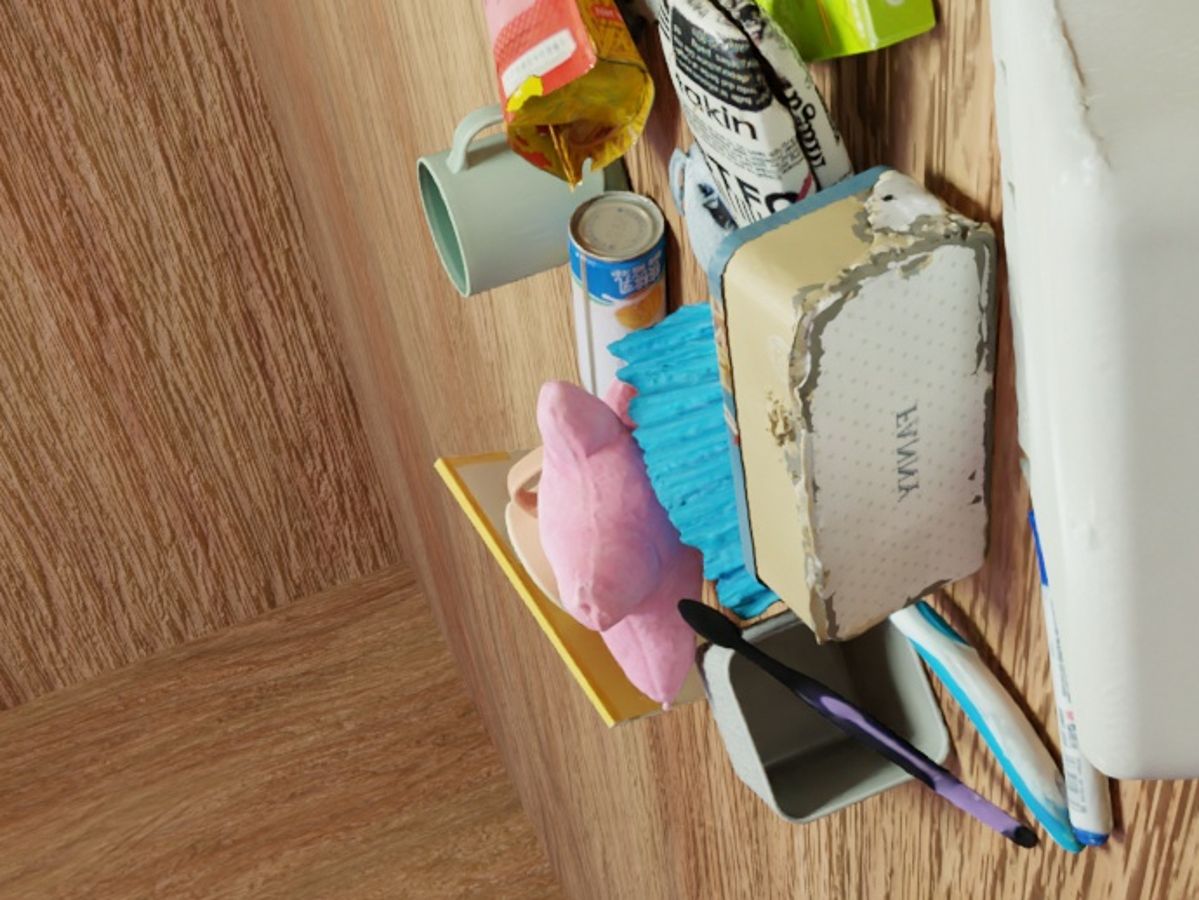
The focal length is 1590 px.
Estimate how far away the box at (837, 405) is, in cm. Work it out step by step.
Opposite edges: (851, 176), (851, 637)
Real size across the line of sight ≈ 17.1 cm
Size in pixels = 637 - 176 = 461 px
Depth = focal length · real size / size in pixels = 1590 · 17.1 / 461 = 59.0 cm
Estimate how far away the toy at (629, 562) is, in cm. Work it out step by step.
Opposite edges: (537, 400), (688, 674)
Real size across the line of sight ≈ 15.6 cm
Size in pixels = √((688 - 537)² + (674 - 400)²) = 313 px
Depth = focal length · real size / size in pixels = 1590 · 15.6 / 313 = 79.2 cm
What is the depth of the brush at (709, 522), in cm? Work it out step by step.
Opposite edges: (659, 320), (1073, 852)
Real size across the line of sight ≈ 29.7 cm
Size in pixels = √((1073 - 659)² + (852 - 320)²) = 674 px
Depth = focal length · real size / size in pixels = 1590 · 29.7 / 674 = 70.1 cm
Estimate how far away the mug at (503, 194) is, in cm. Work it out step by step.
Opposite edges: (431, 234), (624, 170)
Real size across the line of sight ≈ 11.7 cm
Size in pixels = √((624 - 431)² + (234 - 170)²) = 203 px
Depth = focal length · real size / size in pixels = 1590 · 11.7 / 203 = 91.6 cm
